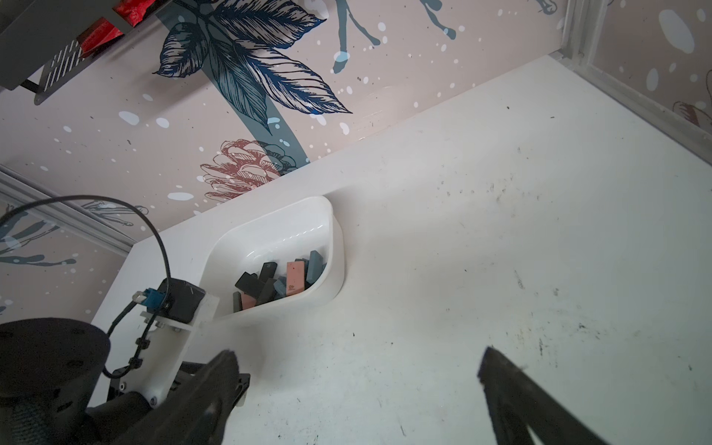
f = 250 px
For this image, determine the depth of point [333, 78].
roughly 51.2 cm
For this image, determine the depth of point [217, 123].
roughly 55.5 cm
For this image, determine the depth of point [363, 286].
roughly 35.4 cm
